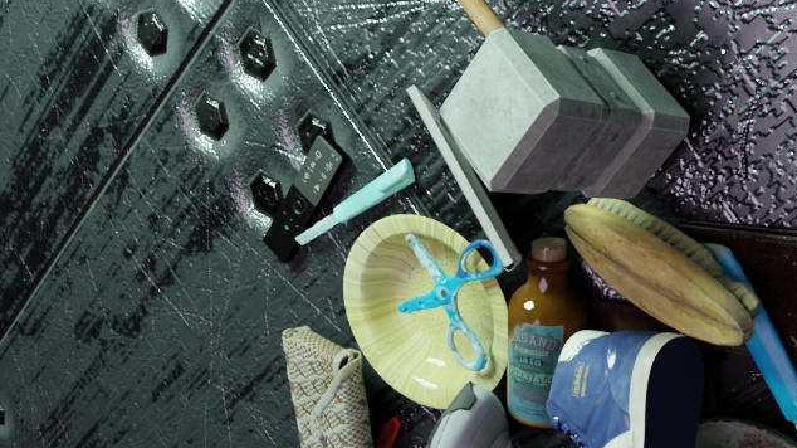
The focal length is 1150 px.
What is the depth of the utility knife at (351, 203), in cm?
107.8
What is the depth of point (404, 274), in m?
1.031
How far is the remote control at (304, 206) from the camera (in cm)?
111.8
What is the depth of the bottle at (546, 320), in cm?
96.3
